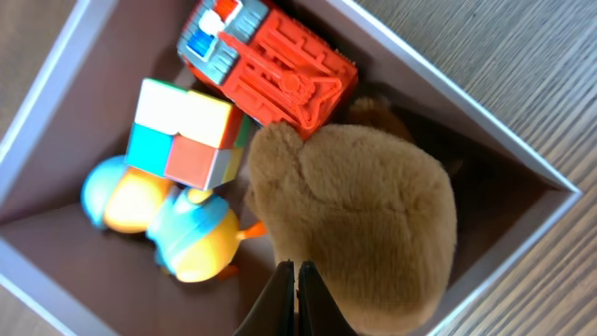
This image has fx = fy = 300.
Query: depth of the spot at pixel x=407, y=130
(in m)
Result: Depth: 0.176 meters.
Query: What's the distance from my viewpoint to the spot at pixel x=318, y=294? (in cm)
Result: That's 7.0 centimeters.
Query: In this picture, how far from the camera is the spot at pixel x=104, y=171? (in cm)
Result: Estimated at 18.1 centimeters.
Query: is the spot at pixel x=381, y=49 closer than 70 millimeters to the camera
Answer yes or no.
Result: No.
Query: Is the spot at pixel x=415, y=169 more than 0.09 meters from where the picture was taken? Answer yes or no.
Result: Yes.
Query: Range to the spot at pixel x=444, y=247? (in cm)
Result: Roughly 11.2 centimeters.
